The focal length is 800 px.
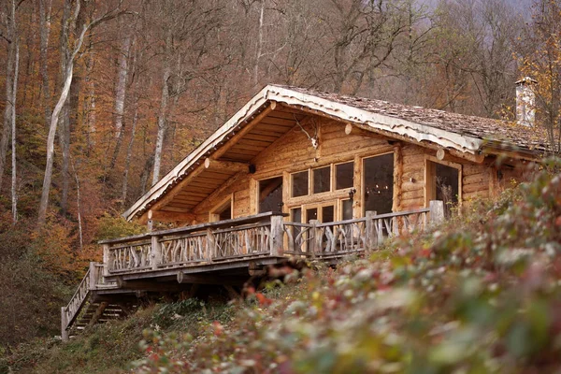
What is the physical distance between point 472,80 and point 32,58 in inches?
905

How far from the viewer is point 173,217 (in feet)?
81.4

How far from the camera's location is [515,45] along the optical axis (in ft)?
70.3

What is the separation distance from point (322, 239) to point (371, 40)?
69.6 feet

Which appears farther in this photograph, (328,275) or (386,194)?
(386,194)

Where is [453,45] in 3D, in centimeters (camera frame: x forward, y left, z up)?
(3969, -859, 705)

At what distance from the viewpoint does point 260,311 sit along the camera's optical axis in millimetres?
9367

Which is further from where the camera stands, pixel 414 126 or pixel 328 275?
pixel 414 126

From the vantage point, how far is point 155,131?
143ft

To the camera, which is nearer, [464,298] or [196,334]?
[464,298]

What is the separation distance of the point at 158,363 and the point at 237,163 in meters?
14.0

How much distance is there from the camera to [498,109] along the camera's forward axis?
37406 millimetres

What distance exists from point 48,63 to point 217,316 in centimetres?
2610

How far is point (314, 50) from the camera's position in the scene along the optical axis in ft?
139

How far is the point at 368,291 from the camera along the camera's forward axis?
634 centimetres

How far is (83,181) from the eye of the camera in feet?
116

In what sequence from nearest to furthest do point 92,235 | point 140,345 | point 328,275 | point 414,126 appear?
point 140,345 < point 328,275 < point 414,126 < point 92,235

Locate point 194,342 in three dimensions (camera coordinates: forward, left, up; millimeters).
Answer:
(13070, 1418, -2552)

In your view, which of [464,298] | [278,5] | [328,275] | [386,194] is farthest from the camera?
[278,5]

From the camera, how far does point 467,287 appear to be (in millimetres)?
3562

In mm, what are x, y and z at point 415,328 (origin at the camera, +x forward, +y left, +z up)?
(3762, -637, -668)

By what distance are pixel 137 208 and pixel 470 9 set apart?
2804cm

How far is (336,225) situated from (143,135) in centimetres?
2721
